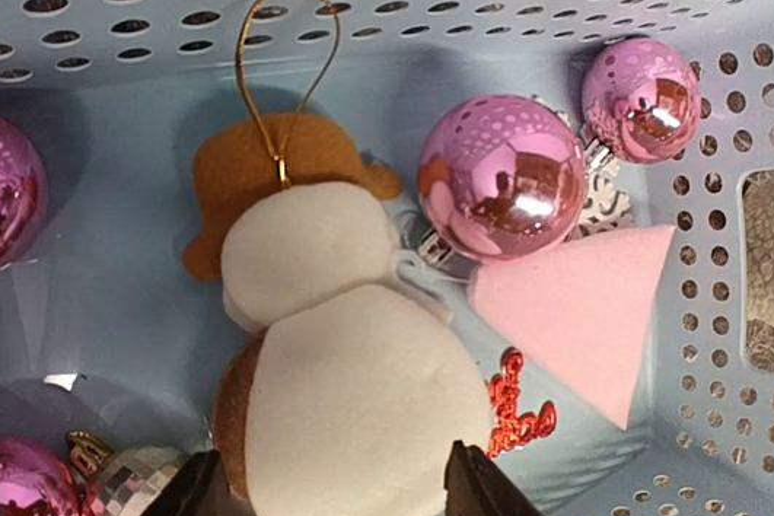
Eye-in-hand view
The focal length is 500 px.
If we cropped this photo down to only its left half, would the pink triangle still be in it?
no
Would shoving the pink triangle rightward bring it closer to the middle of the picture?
no
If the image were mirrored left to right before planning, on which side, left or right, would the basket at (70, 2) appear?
right
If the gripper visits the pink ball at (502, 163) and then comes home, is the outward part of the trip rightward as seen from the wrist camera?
yes
